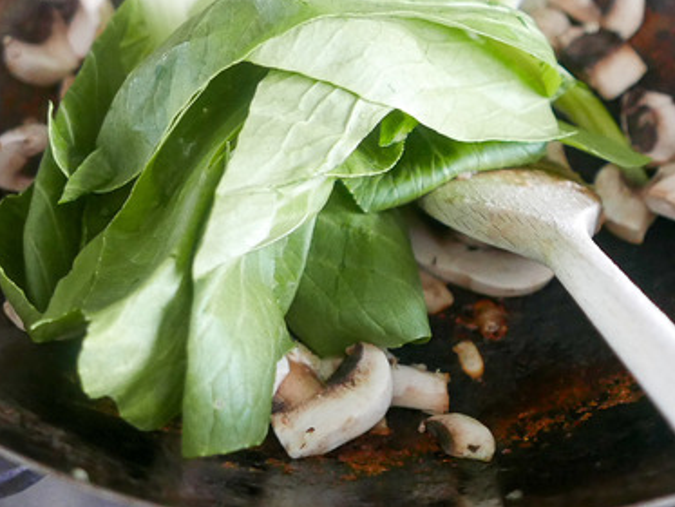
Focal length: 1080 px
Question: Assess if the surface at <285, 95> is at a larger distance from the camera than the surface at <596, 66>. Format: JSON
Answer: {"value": false}

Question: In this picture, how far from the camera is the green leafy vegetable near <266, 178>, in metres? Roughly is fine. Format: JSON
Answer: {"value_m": 0.21}

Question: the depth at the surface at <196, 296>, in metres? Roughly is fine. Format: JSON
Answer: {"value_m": 0.20}

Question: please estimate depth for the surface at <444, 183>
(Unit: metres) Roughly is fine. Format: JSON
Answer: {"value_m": 0.24}

